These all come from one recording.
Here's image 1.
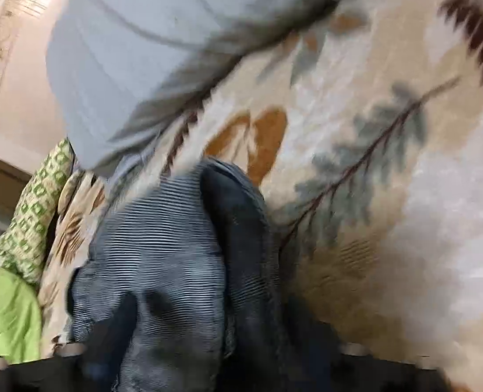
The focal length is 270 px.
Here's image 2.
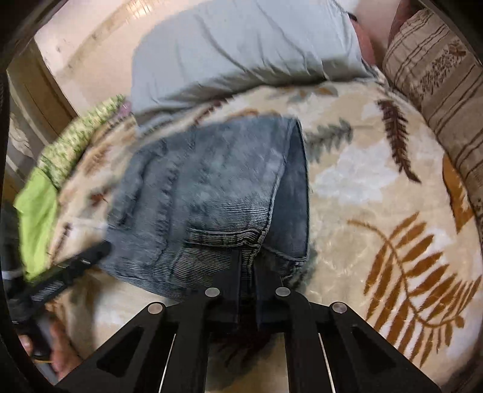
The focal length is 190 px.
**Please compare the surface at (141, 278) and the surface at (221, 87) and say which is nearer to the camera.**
the surface at (141, 278)

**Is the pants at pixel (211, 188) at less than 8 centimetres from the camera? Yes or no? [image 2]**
no

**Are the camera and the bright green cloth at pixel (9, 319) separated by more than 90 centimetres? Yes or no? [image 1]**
no

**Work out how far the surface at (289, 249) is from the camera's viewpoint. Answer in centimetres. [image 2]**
~12.4 centimetres

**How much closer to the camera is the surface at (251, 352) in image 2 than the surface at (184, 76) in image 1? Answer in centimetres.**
20.8 centimetres

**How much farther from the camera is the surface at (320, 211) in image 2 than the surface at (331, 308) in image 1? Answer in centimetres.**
3.2 centimetres

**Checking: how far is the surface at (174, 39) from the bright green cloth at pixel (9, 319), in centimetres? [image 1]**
~71.5 centimetres

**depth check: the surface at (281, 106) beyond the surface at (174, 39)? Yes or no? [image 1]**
no

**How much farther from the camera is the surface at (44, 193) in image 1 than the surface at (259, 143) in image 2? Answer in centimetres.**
48.0 centimetres

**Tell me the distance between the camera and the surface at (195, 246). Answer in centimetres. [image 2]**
~11.3 centimetres

